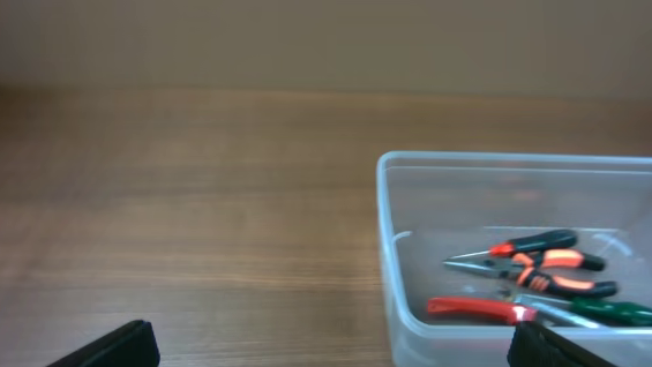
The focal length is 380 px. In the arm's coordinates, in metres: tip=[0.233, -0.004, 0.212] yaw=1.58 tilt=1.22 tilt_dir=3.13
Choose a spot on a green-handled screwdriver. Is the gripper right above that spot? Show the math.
Green-handled screwdriver: at (629, 314)
Where the gripper would land: below the image
Offset right in the image ~ 0.276 m
Offset up in the image ~ 0.122 m
Image right, in the arm's axes = (cos(yaw), sin(yaw)) = (cos(1.58), sin(1.58)) = (-0.009, 1.000)
Image up, in the arm's axes = (-sin(yaw), cos(yaw)) = (-1.000, -0.009)
Move = offset right * image right + offset up * image up = 0.276 * (-0.009, 1.000) + 0.122 * (-1.000, -0.009) = (-0.124, 0.275) m
Target = tip + move = (0.233, -0.004) + (-0.124, 0.275) = (0.109, 0.271) m
Length of the move = sqrt((-0.124)**2 + 0.275**2) = 0.302 m
Lined up (within 0.02 m)? 0.302 >= 0.02, so no
